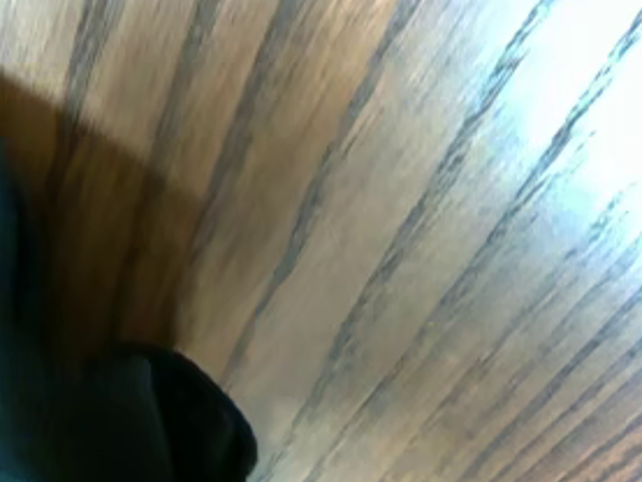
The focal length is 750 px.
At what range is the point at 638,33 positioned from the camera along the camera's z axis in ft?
0.26

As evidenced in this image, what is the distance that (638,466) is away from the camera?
11.5cm

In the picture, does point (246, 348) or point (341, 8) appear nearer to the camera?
point (341, 8)

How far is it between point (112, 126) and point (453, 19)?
3.8cm

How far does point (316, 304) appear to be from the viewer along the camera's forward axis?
9.9 centimetres

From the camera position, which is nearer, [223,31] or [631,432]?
[223,31]

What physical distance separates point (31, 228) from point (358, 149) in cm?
4.2

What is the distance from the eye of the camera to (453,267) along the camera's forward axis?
9.5 centimetres

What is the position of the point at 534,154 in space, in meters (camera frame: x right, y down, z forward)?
(0.022, -0.009, 0.086)

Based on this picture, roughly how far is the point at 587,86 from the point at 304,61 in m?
0.03

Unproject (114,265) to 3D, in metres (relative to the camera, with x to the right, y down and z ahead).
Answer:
(-0.027, 0.003, 0.096)

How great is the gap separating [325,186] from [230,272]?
1.8 centimetres

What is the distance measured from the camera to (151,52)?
0.08 metres

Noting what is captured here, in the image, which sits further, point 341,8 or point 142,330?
point 142,330

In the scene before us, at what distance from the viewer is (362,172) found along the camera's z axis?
0.287 feet

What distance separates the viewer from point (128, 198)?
9.0 centimetres

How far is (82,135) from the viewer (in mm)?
84

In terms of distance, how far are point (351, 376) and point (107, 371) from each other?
3.5 cm

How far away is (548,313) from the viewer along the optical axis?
9.9 cm

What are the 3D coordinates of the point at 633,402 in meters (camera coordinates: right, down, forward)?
(0.040, 0.021, 0.108)

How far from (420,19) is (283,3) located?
1.3 centimetres
